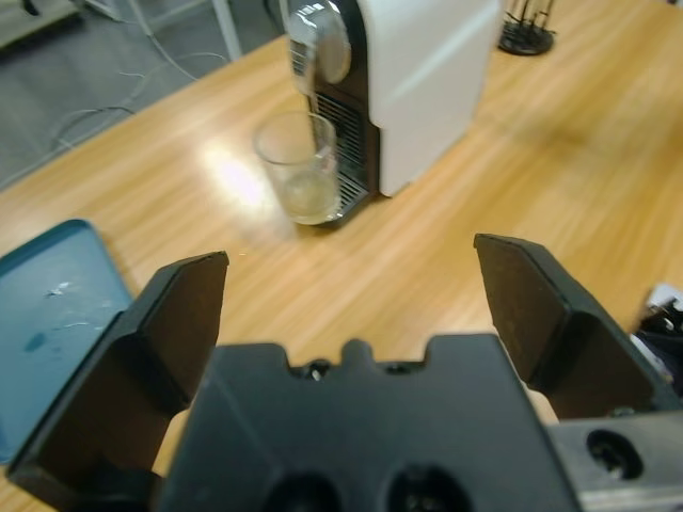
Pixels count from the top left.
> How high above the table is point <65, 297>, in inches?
Its height is 0.0 inches.
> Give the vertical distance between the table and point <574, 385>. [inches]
It's 8.2 inches up.
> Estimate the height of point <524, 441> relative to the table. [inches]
Its height is 9.5 inches.
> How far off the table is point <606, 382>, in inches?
Its height is 8.6 inches.
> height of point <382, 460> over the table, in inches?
It's 9.5 inches up.
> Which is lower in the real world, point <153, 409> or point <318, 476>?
Point <153, 409> is lower.
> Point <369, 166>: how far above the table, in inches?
It's 2.3 inches up.
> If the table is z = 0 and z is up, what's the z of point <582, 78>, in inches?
Its height is 0.0 inches.
